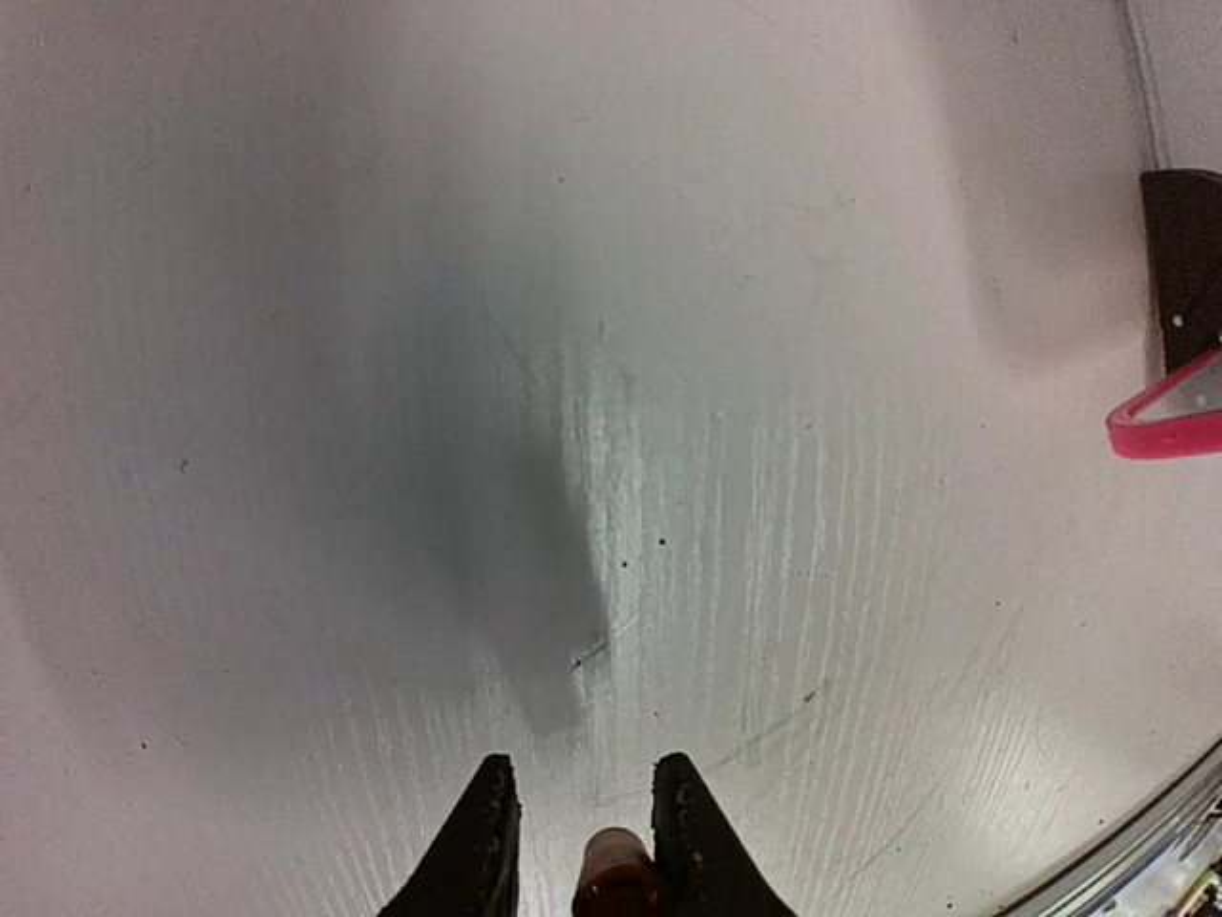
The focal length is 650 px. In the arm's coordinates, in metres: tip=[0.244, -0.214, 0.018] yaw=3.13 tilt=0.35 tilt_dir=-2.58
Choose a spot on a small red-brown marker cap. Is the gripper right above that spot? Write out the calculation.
Small red-brown marker cap: at (615, 875)
Going straight down, the gripper lands at: (596, 776)
Error right in the image: about -0.004 m
Error up in the image: about 0.002 m
Image right, in the arm's axes = (cos(yaw), sin(yaw)) = (cos(3.13), sin(3.13)) = (-1.000, 0.012)
Image up, in the arm's axes = (-sin(yaw), cos(yaw)) = (-0.012, -1.000)
Move = error right * image right + error up * image up = -0.004 * (-1.000, 0.012) + 0.002 * (-0.012, -1.000) = (0.004, -0.002) m
Goal = tip + move = (0.244, -0.214) + (0.004, -0.002) = (0.248, -0.216) m
Distance to move = sqrt(0.004^2 + (-0.002)^2) = 0.004 m
Lined up (within 0.02 m)? 0.004 < 0.02, so yes
